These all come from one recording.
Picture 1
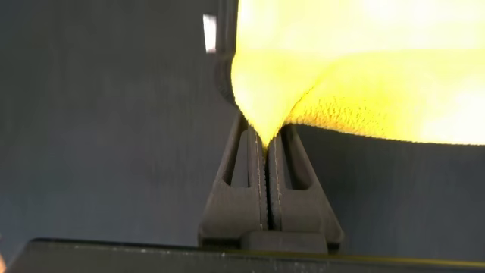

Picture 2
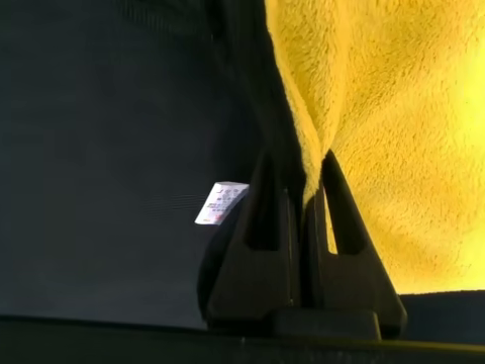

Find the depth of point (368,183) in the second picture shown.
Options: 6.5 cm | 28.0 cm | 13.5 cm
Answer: 13.5 cm
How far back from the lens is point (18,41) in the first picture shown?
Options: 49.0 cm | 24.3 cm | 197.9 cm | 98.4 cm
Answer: 24.3 cm
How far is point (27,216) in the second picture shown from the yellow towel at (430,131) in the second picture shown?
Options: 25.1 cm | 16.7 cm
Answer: 16.7 cm
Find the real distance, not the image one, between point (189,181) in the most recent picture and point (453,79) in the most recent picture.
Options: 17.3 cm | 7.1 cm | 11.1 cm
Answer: 11.1 cm
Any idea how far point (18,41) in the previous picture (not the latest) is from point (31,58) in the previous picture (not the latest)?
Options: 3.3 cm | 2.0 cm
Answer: 2.0 cm
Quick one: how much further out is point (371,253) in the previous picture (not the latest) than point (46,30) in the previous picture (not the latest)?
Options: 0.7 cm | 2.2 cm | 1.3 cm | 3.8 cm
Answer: 3.8 cm
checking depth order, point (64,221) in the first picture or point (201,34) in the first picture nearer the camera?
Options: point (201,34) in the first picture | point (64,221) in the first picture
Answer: point (201,34) in the first picture
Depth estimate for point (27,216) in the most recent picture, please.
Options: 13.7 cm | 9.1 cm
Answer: 13.7 cm
